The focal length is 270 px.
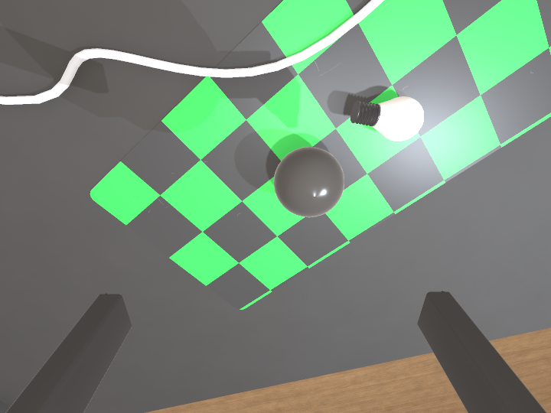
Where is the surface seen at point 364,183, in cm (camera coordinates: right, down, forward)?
(8.4, -2.2, 25.7)

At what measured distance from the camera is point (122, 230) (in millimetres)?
270

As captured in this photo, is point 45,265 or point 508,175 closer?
point 508,175

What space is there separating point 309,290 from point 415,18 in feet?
0.89

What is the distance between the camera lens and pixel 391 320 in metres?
0.35

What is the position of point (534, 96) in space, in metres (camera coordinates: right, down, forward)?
(0.214, -0.091, 0.226)

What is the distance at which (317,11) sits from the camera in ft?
0.63

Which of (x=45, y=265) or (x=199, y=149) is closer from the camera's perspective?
(x=199, y=149)

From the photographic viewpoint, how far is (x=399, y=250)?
29.8cm

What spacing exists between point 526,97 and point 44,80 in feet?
1.25

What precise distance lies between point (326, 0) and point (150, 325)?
0.38m

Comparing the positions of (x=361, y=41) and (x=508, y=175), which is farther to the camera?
(x=508, y=175)

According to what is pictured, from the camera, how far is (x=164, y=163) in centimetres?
23.9

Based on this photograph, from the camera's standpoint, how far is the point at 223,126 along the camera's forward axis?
0.742ft

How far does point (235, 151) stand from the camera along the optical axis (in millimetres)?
236

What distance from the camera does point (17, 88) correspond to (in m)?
0.21

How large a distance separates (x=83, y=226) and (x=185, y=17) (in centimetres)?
21.0
